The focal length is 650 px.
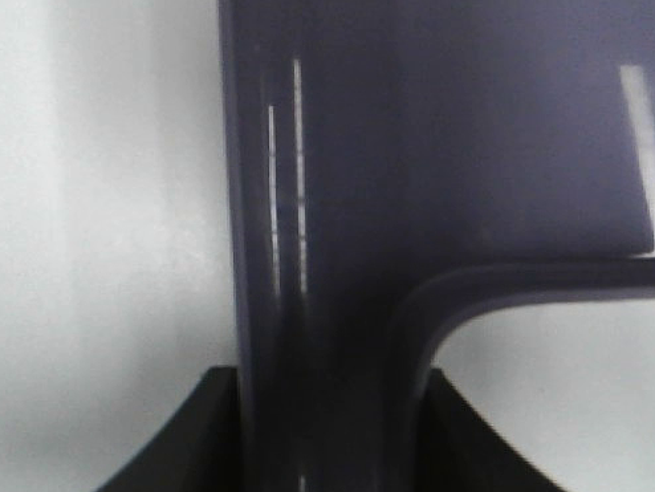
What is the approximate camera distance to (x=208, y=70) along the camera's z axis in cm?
11.8

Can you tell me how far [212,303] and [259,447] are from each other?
2.9 cm

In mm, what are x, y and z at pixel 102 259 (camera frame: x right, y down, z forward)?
(-41, 2, 120)

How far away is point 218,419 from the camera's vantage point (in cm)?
9.7

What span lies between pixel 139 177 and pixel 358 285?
1.79 inches

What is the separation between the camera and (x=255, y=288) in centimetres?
12.3

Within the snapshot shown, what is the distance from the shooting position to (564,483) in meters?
0.133

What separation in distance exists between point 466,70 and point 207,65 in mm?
48

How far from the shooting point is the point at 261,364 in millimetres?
125

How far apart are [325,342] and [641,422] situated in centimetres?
6.6

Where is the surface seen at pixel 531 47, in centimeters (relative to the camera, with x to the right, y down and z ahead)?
(3.8, -3.7, 12.4)

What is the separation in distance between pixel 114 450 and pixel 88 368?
0.66 inches

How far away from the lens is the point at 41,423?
123 millimetres

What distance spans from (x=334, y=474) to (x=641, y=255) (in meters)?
0.074

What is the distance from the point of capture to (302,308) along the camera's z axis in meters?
0.124

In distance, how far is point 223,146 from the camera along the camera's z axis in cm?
12.0

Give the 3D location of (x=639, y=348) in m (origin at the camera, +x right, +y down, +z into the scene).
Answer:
(0.062, 0.020, 0.131)

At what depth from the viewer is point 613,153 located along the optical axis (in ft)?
0.421
